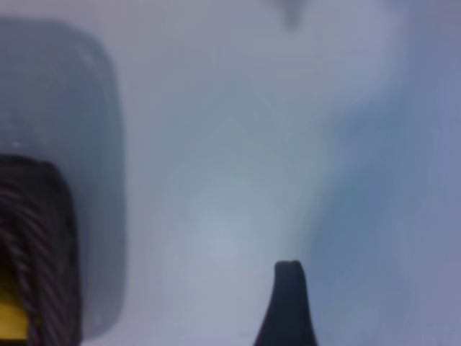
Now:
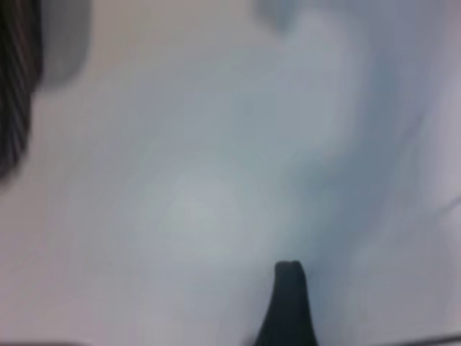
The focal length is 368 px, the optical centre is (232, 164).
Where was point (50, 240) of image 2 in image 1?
out of view
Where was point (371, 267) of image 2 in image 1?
out of view
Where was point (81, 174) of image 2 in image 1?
out of view
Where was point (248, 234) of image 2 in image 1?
out of view
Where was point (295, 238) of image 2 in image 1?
out of view
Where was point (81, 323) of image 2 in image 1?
out of view
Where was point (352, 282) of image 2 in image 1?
out of view
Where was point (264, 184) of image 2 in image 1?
out of view
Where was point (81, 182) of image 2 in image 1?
out of view
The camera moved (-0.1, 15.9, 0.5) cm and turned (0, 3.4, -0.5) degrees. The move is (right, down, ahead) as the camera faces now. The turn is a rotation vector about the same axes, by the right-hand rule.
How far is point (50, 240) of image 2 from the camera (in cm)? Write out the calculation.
In image 1: out of view, so can't triangulate
Estimated depth ≈ 32.0 cm
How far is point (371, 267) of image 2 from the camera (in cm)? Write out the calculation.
In image 1: out of view, so can't triangulate
Estimated depth ≈ 32.5 cm
